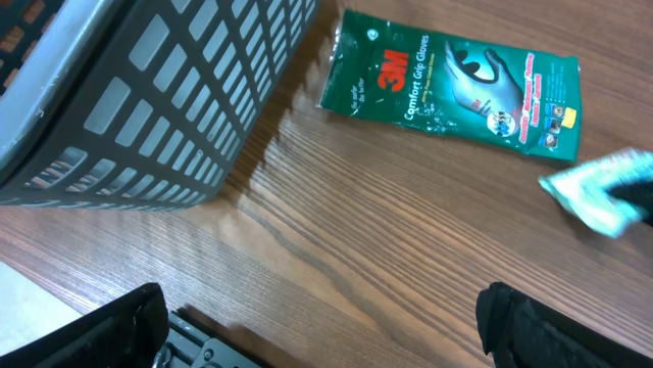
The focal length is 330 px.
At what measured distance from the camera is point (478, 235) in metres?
0.366

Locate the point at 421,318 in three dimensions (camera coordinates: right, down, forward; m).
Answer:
(0.100, 0.141, 0.350)

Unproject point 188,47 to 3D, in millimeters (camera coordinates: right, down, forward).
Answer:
(-79, -78, 187)

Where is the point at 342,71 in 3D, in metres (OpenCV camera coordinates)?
(0.018, -0.138, 0.400)

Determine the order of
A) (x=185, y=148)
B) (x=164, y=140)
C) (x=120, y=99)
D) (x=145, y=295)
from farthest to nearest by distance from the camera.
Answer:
(x=185, y=148) > (x=164, y=140) > (x=120, y=99) > (x=145, y=295)

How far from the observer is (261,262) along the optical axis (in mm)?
368

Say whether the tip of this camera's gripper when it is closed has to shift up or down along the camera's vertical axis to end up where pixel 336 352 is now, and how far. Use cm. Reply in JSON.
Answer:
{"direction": "down", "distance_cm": 14.1}

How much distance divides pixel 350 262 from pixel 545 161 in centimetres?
25.5

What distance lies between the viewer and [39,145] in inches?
5.10

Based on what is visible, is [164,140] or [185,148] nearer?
[164,140]

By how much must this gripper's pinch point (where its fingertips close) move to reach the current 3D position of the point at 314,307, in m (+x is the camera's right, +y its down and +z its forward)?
(-0.013, 0.097, 0.261)

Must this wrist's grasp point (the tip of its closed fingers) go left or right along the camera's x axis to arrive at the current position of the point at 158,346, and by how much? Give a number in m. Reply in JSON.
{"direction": "left", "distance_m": 0.047}

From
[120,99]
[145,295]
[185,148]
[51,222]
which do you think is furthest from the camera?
[51,222]

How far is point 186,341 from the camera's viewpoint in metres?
0.334

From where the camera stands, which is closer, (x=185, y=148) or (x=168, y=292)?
(x=185, y=148)

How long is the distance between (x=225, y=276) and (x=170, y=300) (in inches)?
2.57

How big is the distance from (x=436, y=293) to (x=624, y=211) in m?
0.193

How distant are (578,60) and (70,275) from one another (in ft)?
2.152

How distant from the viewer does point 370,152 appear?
0.390m

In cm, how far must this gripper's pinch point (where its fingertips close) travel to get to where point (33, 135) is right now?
12.5

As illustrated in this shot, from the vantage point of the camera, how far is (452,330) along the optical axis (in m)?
0.347

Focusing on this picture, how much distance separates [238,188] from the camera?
38.6 cm

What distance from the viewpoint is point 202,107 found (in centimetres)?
23.7

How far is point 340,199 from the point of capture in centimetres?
38.0

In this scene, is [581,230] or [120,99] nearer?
[120,99]

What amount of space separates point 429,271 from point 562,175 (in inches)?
6.85

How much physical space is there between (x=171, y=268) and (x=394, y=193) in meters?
0.264
